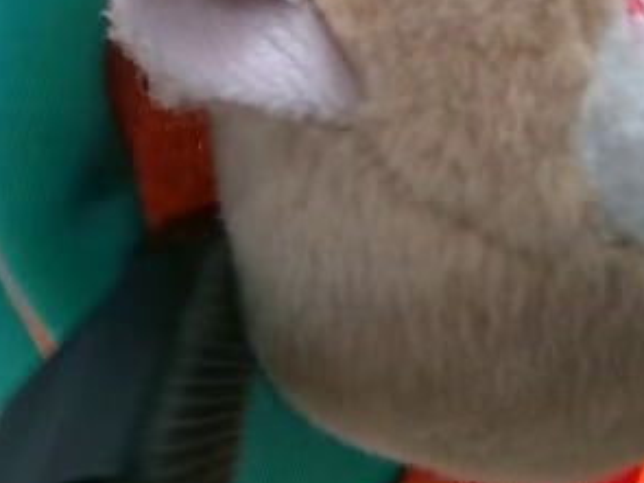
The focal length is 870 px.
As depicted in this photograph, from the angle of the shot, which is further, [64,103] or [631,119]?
[64,103]

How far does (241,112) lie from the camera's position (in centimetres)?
7.3

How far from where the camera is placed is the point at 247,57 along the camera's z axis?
69 millimetres

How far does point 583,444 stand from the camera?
6.9 cm

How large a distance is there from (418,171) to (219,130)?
2.0 centimetres

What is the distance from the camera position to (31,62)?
0.276ft

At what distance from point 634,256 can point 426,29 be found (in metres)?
0.023

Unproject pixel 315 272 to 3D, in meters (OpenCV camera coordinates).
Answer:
(0.000, 0.002, 0.073)

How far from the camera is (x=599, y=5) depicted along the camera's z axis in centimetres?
6.2

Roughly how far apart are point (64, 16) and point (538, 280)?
0.168 ft

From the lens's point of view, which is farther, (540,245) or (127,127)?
(127,127)

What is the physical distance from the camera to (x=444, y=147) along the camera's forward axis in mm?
65

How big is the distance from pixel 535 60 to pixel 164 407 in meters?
0.039

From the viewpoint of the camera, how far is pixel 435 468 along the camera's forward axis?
7.8 cm

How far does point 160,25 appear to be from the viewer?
0.069m

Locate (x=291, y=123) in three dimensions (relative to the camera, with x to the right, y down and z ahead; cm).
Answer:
(-0.2, -1.0, 7.1)

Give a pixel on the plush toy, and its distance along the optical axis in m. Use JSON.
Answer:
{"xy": [566, 101], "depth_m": 0.062}
